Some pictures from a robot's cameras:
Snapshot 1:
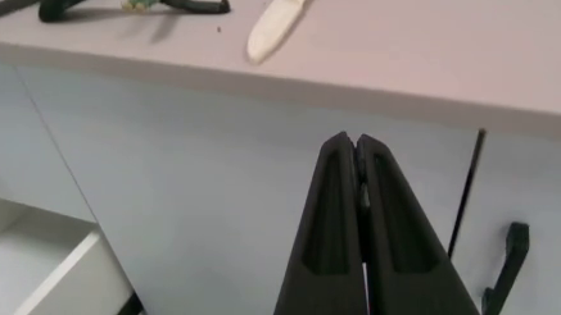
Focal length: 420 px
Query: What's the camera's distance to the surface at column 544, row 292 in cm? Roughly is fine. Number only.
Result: 33
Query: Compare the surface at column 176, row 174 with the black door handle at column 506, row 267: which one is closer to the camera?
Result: black door handle at column 506, row 267
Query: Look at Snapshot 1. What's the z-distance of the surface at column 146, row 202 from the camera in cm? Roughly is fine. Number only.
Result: 46
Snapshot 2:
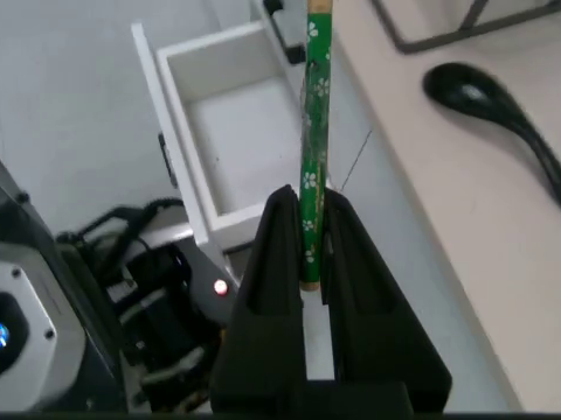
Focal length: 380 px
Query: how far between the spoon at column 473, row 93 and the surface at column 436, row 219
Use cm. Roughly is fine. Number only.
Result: 9
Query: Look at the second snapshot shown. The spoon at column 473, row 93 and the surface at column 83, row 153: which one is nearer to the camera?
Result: spoon at column 473, row 93
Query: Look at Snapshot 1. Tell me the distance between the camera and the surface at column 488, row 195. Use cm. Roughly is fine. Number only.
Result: 29
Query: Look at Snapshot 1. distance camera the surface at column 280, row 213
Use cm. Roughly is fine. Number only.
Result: 39
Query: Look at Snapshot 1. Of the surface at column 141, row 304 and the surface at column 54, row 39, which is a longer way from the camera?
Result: surface at column 141, row 304
